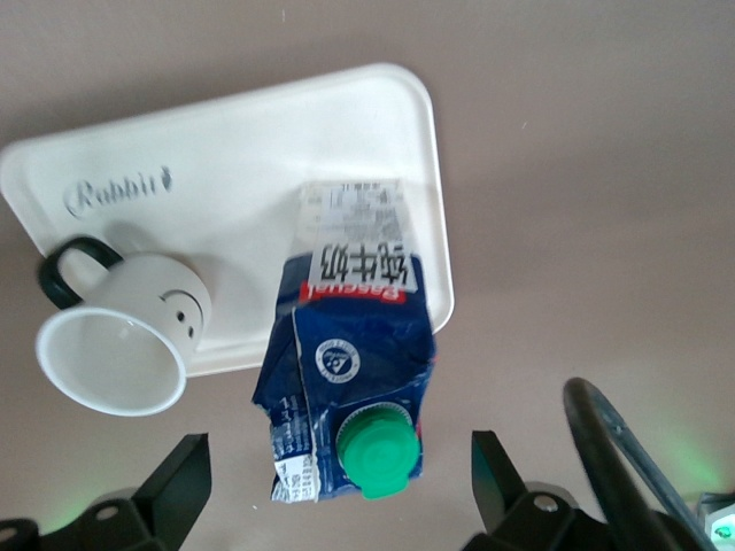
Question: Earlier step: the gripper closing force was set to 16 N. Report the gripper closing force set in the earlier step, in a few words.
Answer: 16 N

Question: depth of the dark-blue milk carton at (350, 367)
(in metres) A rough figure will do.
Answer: About 0.17 meters.

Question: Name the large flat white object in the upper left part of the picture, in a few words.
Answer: A white tray

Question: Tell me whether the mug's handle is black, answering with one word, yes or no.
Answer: Yes

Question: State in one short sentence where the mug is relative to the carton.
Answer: The mug is next to the carton, on its left.

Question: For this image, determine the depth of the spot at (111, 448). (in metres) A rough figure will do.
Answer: About 0.47 meters.

